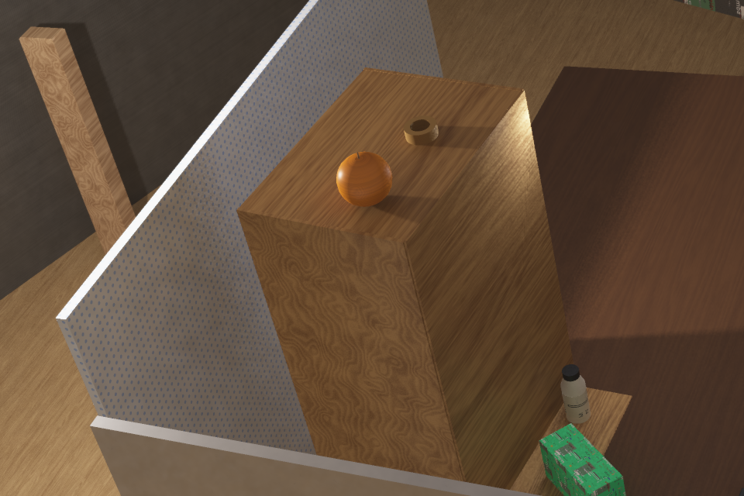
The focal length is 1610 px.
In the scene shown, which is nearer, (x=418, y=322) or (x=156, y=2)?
(x=418, y=322)

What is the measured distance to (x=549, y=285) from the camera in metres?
2.769

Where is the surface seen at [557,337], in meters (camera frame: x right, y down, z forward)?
(0.327, 0.157, 2.835)

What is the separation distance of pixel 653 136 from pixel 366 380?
1.185m

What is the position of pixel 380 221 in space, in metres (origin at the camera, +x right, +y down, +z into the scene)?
(0.012, -0.039, 2.366)

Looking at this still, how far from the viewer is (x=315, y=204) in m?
2.433

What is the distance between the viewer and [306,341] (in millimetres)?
2591

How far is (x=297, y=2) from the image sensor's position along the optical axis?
5476mm

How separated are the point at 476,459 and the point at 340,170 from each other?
0.573 m

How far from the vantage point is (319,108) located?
3400 mm

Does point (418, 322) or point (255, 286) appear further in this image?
point (255, 286)

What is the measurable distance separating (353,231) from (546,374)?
0.621 m

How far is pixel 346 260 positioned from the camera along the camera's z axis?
2405mm

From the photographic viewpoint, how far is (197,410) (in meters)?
3.082

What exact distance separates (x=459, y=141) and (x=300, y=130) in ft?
2.954

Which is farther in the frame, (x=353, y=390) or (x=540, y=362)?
(x=540, y=362)

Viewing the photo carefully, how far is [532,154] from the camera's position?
8.602ft
